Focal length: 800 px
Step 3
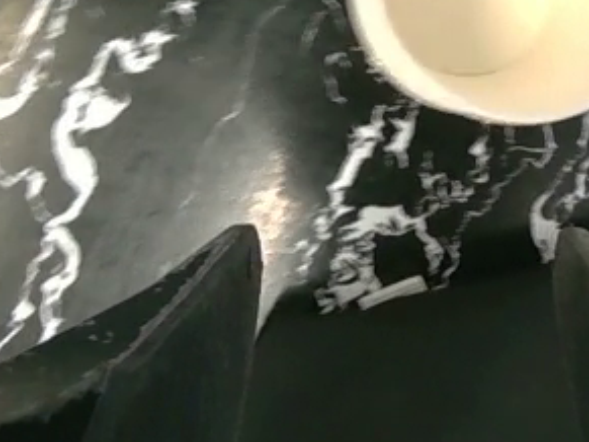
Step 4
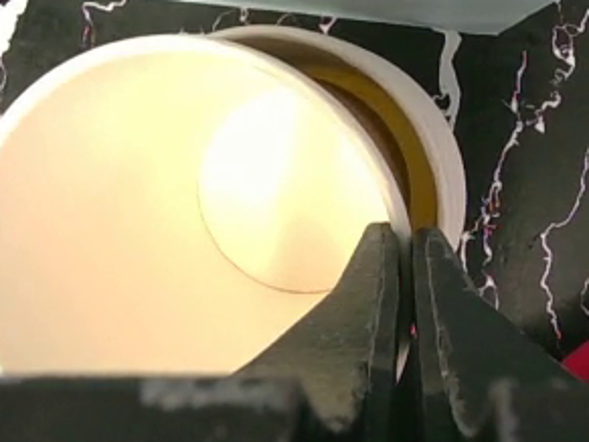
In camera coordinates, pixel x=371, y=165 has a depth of 137 millimeters.
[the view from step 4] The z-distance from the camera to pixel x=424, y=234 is 139 millimeters.
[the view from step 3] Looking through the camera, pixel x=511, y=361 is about 324 millimeters away.
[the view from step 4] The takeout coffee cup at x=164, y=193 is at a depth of 198 millimeters.
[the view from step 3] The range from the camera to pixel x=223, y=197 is 374 millimeters.
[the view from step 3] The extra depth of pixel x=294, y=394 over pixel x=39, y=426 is 272 millimeters.
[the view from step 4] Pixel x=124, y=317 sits 187 millimeters from the camera.
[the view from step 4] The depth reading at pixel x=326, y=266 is 201 millimeters.
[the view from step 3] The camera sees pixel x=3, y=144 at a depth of 375 millimeters.
